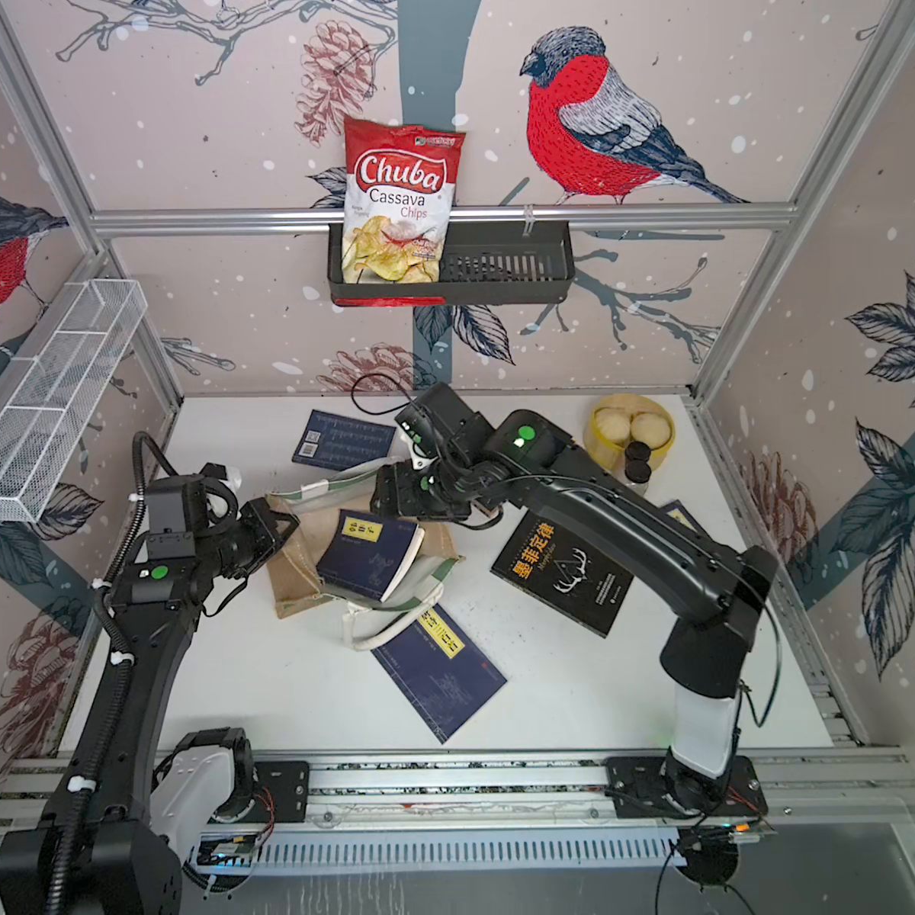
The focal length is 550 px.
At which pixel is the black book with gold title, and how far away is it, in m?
(580, 582), 0.922 m
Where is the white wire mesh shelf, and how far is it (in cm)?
(56, 374), 83.5 cm
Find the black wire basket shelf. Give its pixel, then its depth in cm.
(507, 262), 95.8 cm
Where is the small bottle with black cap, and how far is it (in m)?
(637, 471), 0.978 m
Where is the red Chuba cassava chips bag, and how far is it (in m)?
(399, 178), 0.839 m
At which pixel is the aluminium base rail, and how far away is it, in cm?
(454, 799), 74.4 cm
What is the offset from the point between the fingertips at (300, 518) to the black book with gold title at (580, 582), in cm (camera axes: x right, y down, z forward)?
44.0, 12.6, 13.5
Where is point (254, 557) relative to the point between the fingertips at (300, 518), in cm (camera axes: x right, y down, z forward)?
-3.9, 3.5, -9.4
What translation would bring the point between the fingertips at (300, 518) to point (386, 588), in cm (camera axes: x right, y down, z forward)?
12.1, 10.8, 3.4
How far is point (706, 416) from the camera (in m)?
1.253
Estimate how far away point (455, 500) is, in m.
0.606
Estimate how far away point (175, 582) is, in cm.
54.1
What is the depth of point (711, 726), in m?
0.570
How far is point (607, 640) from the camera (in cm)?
88.2
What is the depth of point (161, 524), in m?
0.591
